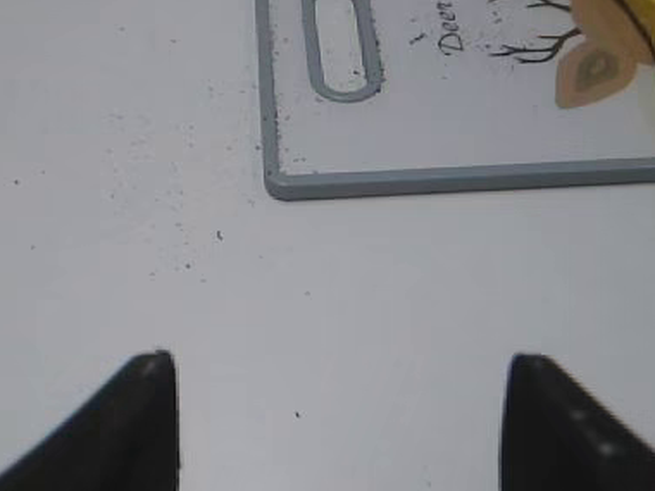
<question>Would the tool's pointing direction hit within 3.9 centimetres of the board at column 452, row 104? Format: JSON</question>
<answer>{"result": false}</answer>
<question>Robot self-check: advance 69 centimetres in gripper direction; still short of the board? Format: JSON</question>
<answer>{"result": false}</answer>
